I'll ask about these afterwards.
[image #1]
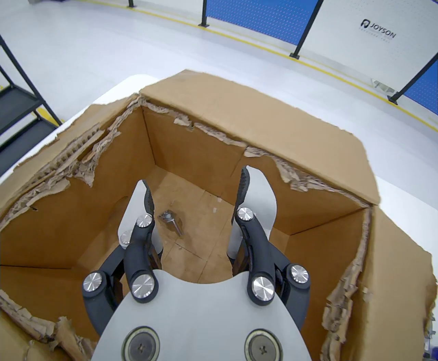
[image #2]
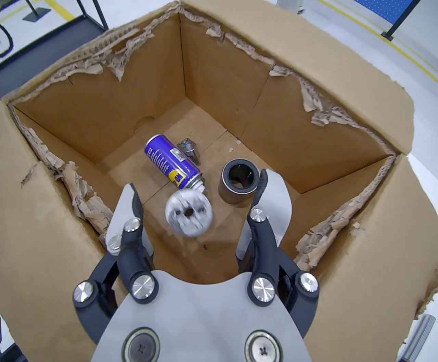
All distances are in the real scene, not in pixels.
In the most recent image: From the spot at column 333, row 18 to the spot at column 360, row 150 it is 8 ft.
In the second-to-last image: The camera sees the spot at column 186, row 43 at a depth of 7 ft.
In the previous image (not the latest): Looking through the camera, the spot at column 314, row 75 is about 6 ft away.
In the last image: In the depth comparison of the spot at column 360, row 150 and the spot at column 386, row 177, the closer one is the spot at column 386, row 177.
